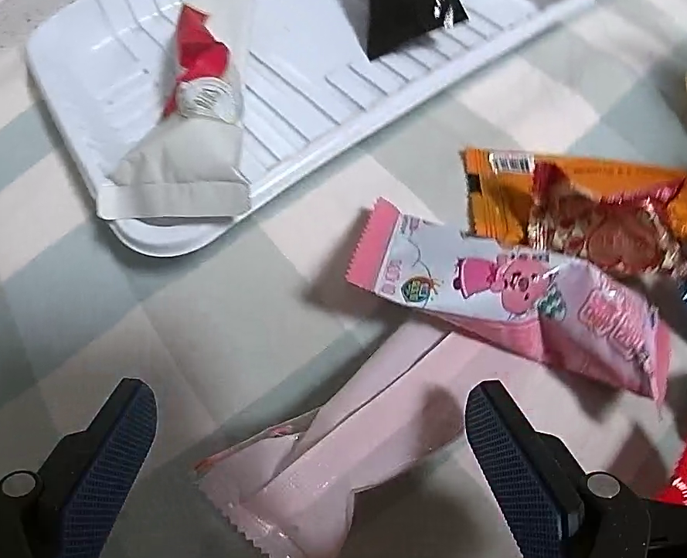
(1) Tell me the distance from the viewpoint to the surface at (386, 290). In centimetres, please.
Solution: 15.4 centimetres
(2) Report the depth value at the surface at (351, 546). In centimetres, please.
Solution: 14.0 centimetres
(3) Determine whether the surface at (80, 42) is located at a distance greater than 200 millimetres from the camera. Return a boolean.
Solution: true
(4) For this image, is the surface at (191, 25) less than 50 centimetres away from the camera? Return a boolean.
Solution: true
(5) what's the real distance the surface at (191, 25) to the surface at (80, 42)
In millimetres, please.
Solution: 111 millimetres
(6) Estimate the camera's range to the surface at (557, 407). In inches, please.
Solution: 6.4 inches
